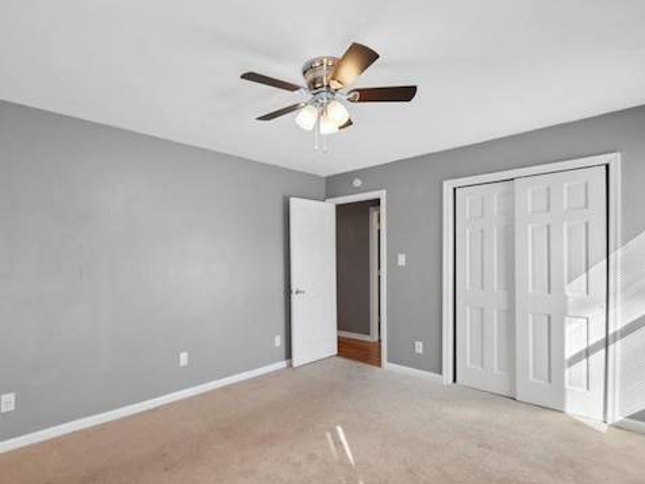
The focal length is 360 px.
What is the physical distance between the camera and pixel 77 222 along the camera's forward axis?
2575mm

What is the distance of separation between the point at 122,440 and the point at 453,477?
7.40 ft

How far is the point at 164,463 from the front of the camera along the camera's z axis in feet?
7.04

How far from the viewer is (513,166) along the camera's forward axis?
352cm

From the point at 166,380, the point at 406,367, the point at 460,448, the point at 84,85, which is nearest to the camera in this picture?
the point at 84,85

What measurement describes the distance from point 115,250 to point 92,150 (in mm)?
827

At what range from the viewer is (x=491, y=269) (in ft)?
12.0

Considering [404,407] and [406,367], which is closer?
[404,407]

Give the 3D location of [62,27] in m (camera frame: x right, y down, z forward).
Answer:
(-1.25, -1.03, 1.61)

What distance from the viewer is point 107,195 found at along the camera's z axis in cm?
276

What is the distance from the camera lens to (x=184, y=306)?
3.25 meters

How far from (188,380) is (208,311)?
0.68 metres

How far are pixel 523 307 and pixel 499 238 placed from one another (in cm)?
67

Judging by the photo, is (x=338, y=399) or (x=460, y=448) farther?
(x=338, y=399)

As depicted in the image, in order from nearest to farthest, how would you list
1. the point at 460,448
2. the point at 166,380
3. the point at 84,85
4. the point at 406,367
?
the point at 84,85 → the point at 460,448 → the point at 166,380 → the point at 406,367

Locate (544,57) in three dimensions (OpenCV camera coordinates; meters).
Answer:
(1.21, -1.02, 2.19)

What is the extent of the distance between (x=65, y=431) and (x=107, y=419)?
0.30m

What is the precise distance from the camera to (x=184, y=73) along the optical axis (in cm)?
208

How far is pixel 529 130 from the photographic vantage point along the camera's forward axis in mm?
3421

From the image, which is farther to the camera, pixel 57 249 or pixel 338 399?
pixel 338 399

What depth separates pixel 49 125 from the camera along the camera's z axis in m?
2.47

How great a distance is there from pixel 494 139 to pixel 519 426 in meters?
2.50

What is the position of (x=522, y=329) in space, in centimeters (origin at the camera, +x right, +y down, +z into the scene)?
(176, 79, 340)
